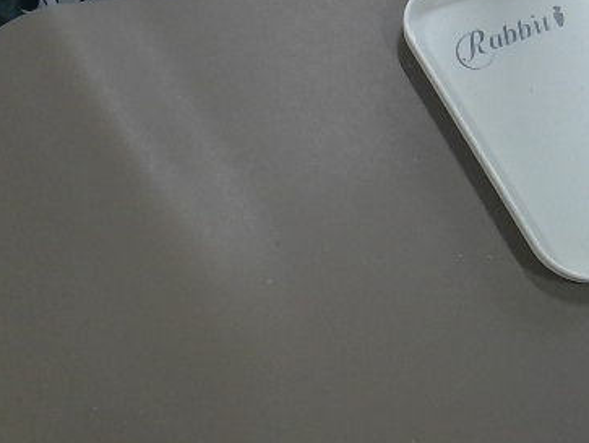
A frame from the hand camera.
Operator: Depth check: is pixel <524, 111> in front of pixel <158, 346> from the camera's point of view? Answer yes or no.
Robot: No.
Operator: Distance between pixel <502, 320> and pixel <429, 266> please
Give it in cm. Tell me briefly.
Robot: The distance from pixel <502, 320> to pixel <429, 266> is 5.0 cm.
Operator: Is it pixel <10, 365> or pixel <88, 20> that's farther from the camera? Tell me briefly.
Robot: Comparing how far pixel <10, 365> and pixel <88, 20> are from the camera, the farther is pixel <88, 20>.
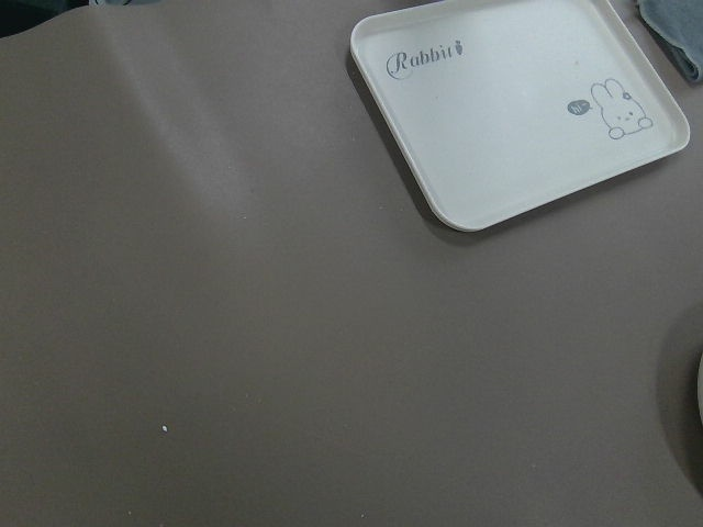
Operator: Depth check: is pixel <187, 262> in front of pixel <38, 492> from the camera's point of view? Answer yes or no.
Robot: No.
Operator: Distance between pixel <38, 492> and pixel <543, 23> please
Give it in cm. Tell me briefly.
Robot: The distance from pixel <38, 492> to pixel <543, 23> is 59.0 cm.
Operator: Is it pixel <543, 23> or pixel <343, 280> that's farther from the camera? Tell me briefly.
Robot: Comparing how far pixel <543, 23> and pixel <343, 280> are from the camera, the farther is pixel <543, 23>.
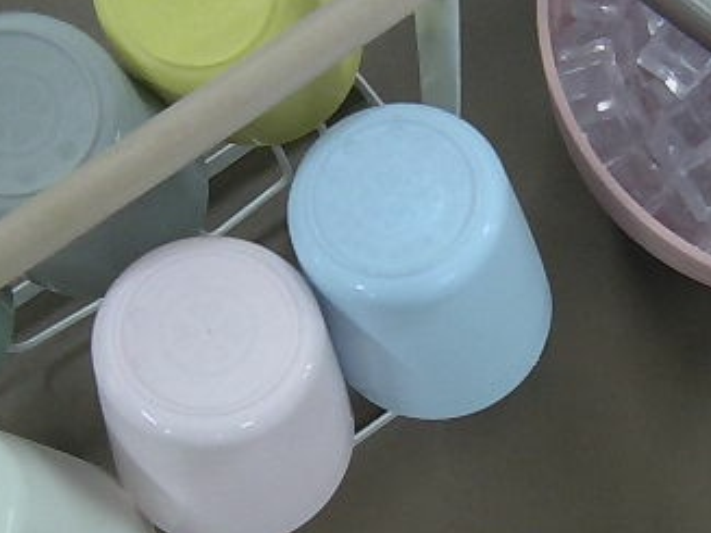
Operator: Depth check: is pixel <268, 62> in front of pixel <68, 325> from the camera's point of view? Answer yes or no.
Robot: Yes.
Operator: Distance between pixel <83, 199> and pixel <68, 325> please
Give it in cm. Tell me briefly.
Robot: The distance from pixel <83, 199> to pixel <68, 325> is 17.9 cm.
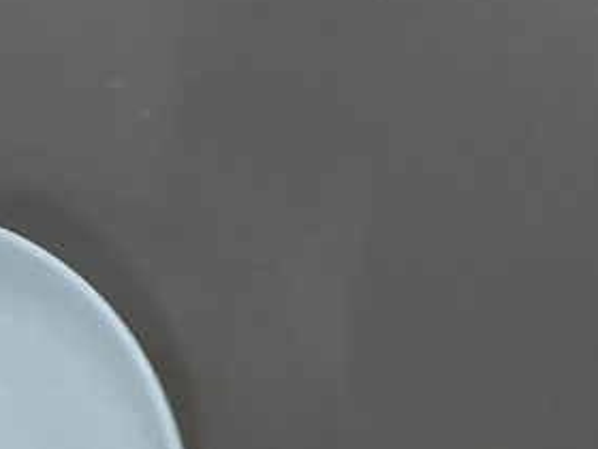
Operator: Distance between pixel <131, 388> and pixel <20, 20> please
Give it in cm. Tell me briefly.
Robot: The distance from pixel <131, 388> to pixel <20, 20> is 14.0 cm.
